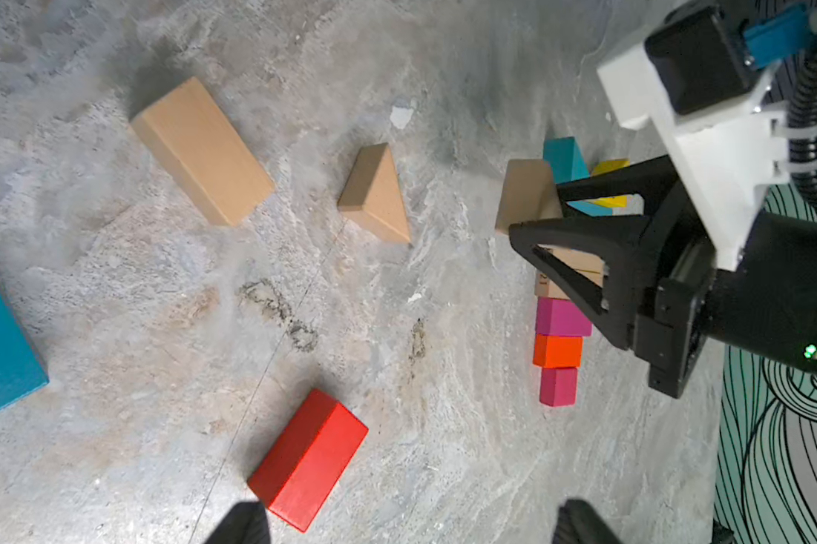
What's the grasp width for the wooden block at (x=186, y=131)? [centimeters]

about 3 cm

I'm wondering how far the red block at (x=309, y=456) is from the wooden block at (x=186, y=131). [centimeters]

about 16 cm

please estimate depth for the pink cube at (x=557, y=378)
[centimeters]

about 41 cm

